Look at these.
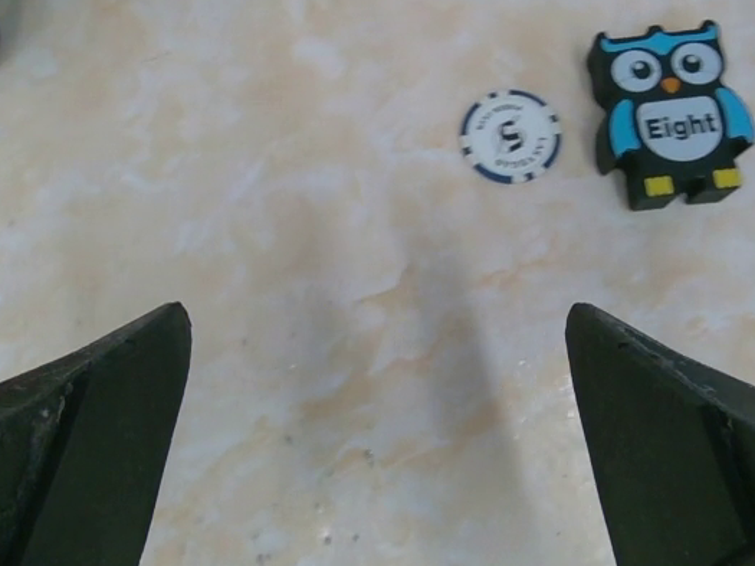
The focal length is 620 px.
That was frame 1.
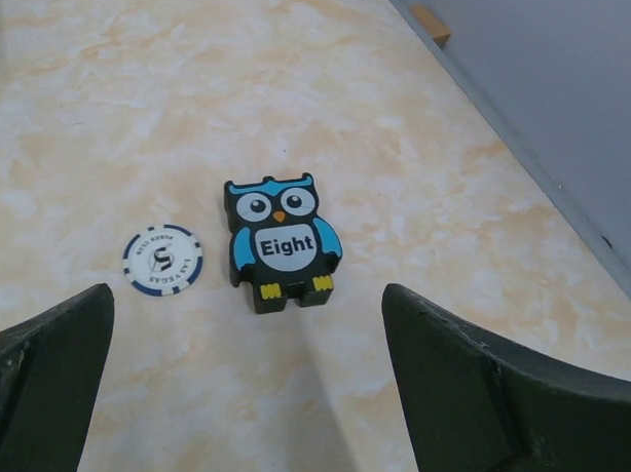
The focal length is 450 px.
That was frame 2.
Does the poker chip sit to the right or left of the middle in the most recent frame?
left

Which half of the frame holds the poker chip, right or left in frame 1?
right

